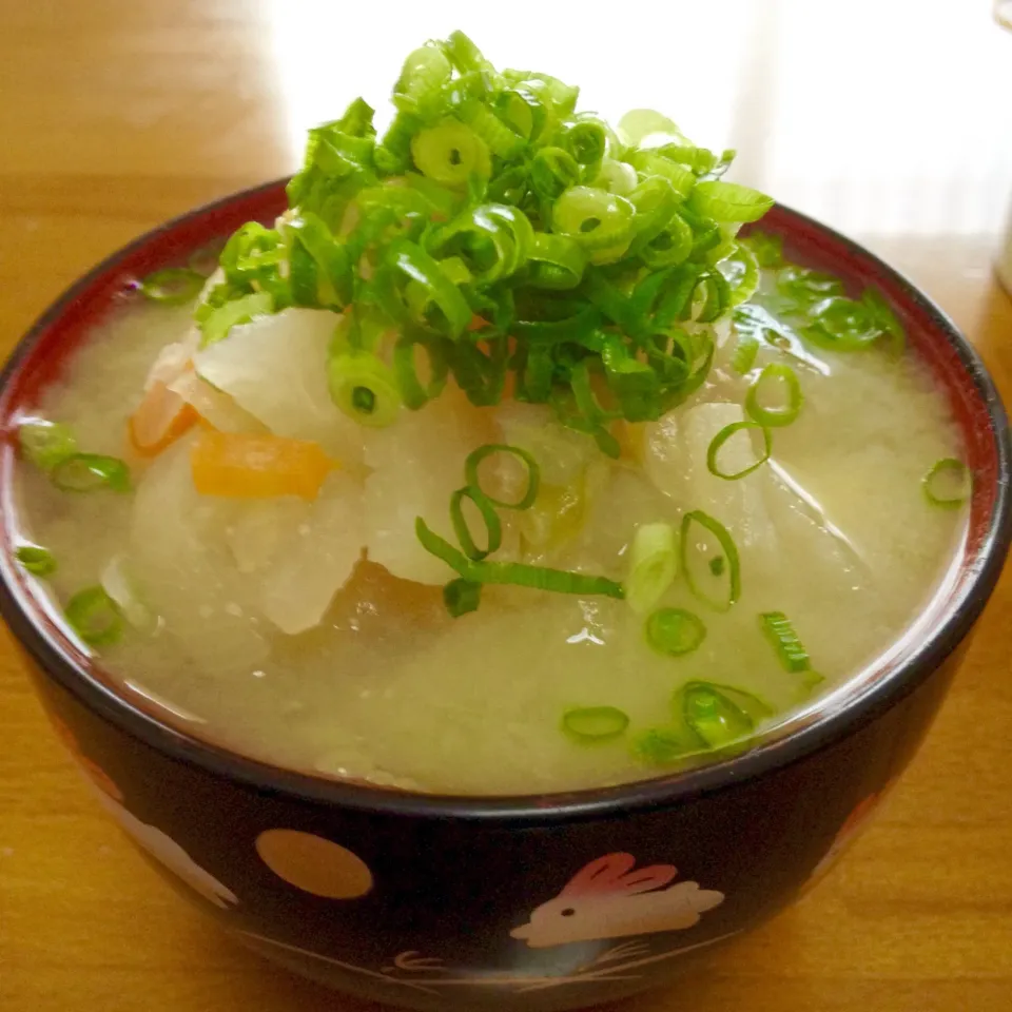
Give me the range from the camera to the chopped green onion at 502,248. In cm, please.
18.2 cm
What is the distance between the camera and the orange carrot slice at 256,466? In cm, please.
18.9 cm
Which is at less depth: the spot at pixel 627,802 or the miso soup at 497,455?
the spot at pixel 627,802
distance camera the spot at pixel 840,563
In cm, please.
19.6 cm
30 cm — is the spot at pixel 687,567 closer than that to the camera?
yes
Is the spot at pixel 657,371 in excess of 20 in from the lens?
no
